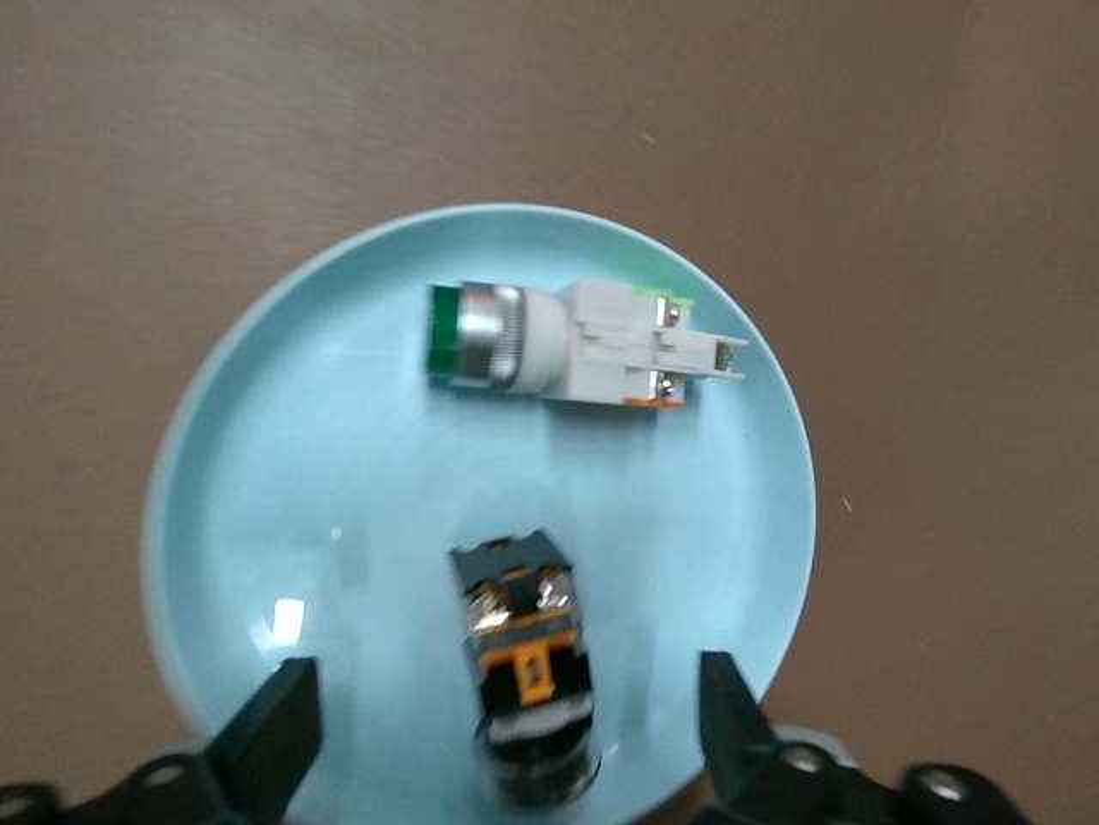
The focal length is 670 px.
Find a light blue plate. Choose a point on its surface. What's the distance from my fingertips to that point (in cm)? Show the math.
Where the fingertips would meet: pixel (513, 671), depth ≈ 16.4 cm
Light blue plate: pixel (321, 476), depth ≈ 18.1 cm
Forward = object depth − fingertip depth = 18.1 − 16.4 = 1.7 cm
Right of the fingertips ≈ -5.3 cm
Down from the fingertips ≈ -4.7 cm
Straight-line distance = √(forward² + right² + down²) = √(1.7² + (-5.3)² + (-4.7)²) = 7.3 cm
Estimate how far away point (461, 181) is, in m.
0.187
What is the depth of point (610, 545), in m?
0.205
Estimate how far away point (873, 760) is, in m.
0.243
